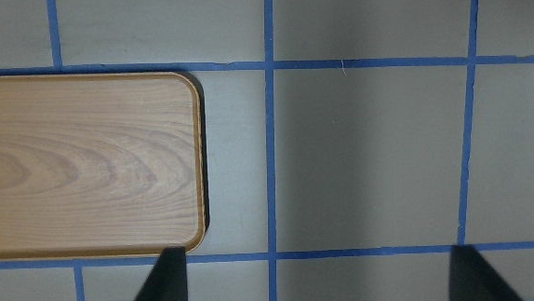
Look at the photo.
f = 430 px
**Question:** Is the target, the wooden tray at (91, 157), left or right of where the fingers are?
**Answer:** left

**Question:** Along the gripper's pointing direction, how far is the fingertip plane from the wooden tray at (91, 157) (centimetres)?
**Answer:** 35.0 centimetres

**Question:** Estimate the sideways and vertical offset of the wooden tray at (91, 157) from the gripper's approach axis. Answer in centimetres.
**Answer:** left 23.9 centimetres, down 4.7 centimetres

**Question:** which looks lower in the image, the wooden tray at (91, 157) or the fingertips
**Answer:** the fingertips

